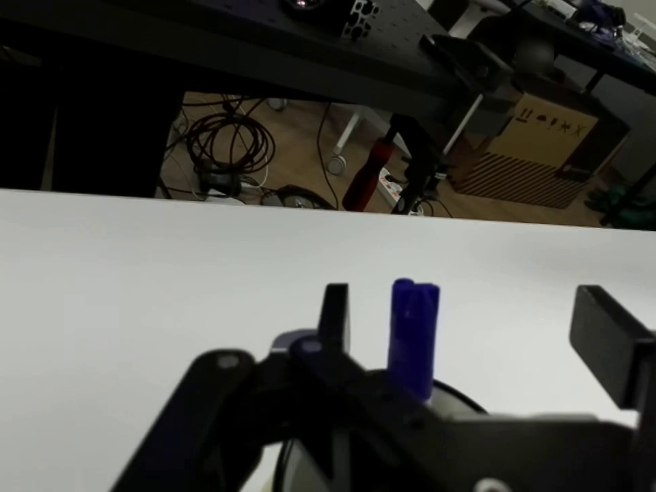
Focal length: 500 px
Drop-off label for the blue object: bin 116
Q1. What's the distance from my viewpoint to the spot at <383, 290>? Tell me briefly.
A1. About 34.1 centimetres from the camera.

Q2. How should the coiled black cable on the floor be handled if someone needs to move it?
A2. Check whether it is plugged in, then lift the whole coil gently without tugging on its ends.

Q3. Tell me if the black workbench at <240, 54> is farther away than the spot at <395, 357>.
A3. Yes

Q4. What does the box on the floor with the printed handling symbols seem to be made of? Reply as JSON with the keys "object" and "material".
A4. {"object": "box", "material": "cardboard"}

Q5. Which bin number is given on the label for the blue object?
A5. The label gives bin 116.

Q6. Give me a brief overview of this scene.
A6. A dark gripper reaches over a white tabletop, with an upright blue object between its fingers. Behind the white table is a black bench, with cables and a box on the floor beyond. It looks like a lab or workshop.

